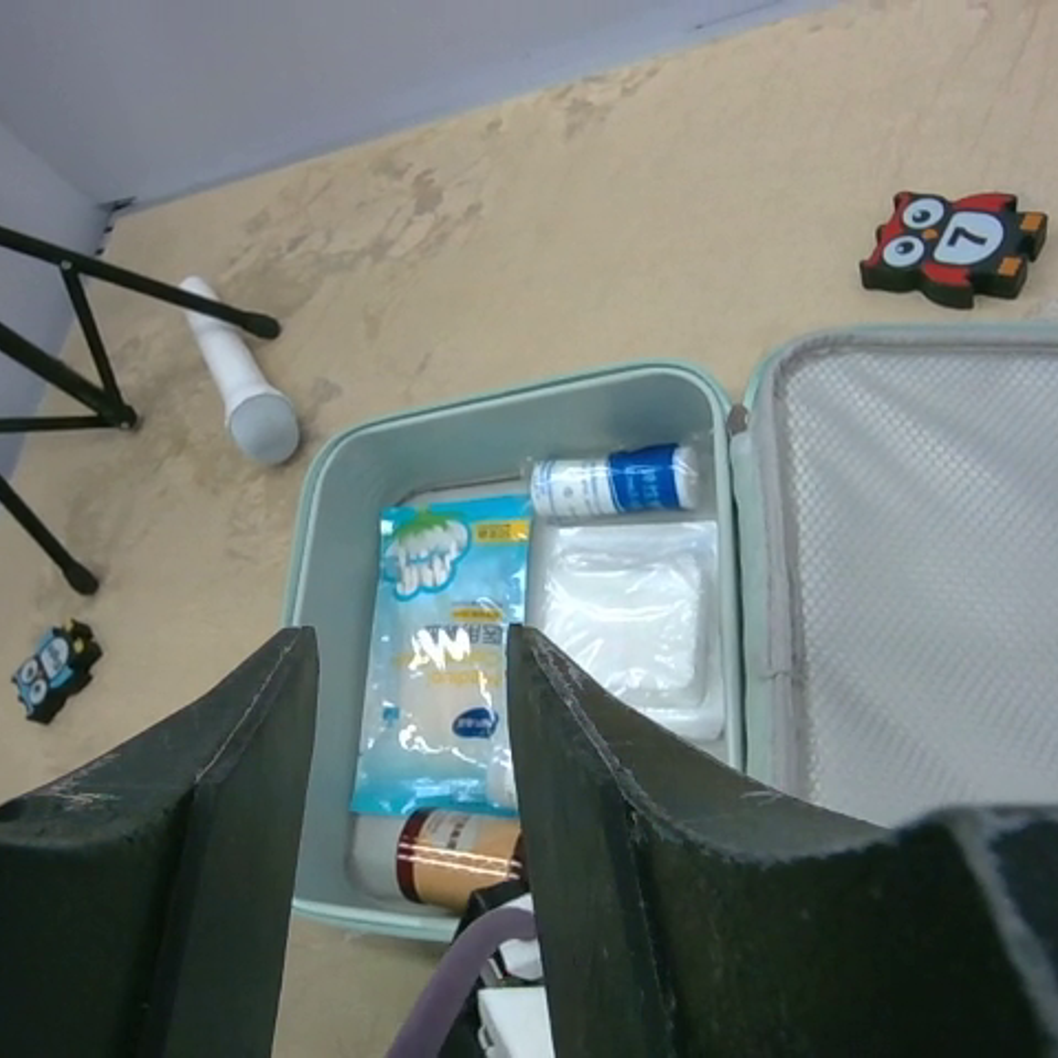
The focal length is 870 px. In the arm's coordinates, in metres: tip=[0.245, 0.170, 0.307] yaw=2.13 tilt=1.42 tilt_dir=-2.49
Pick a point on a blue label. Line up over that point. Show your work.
Blue label: at (644, 474)
Spot straight below the gripper: (771, 878)
Gap right in the image ~ -0.014 m
Gap up in the image ~ 0.180 m
Image right, in the arm's axes = (cos(yaw), sin(yaw)) = (cos(2.13), sin(2.13)) = (-0.531, 0.848)
Image up, in the arm's axes = (-sin(yaw), cos(yaw)) = (-0.848, -0.531)
Move = gap right * image right + gap up * image up = -0.014 * (-0.531, 0.848) + 0.180 * (-0.848, -0.531) = (-0.145, -0.107) m
Goal = tip + move = (0.245, 0.170) + (-0.145, -0.107) = (0.100, 0.063) m
Length of the move = sqrt((-0.145)**2 + (-0.107)**2) = 0.180 m
Lined up before moving (within 0.02 m)? 0.180 >= 0.02, so no
